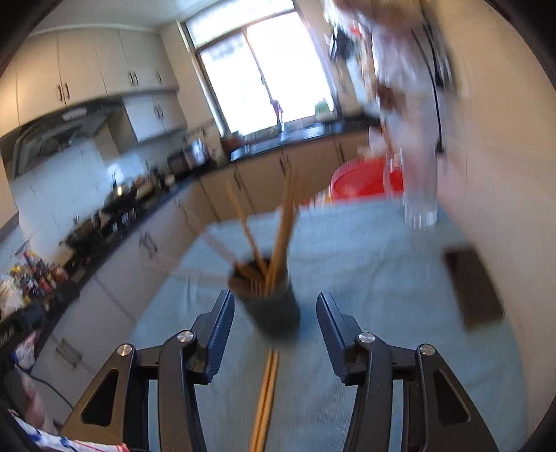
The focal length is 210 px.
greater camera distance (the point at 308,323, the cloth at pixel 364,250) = The cloth at pixel 364,250
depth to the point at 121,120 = 1.17m
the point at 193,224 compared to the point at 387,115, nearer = The point at 387,115
